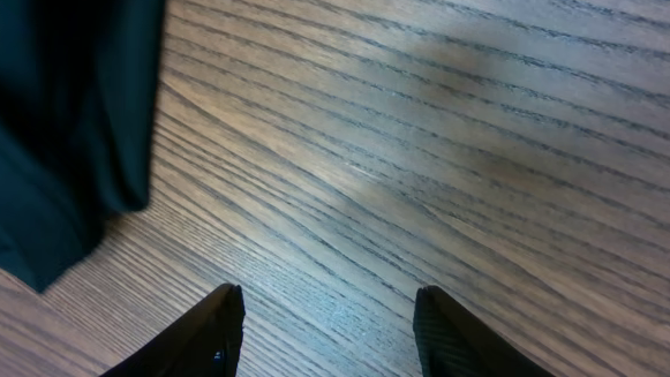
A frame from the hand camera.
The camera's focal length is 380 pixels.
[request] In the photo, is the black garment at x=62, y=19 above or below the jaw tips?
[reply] In the photo, the black garment at x=62, y=19 is above the jaw tips.
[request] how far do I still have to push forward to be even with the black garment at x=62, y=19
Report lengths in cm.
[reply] Roughly 10.8 cm ahead of the tips.
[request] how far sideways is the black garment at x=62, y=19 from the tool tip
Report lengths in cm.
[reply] 12.0 cm left or so.
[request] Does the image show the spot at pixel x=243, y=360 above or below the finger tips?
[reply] The spot at pixel x=243, y=360 appears below the finger tips in the image.
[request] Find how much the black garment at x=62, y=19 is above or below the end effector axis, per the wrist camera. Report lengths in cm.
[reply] Around 6.3 cm up, I think.
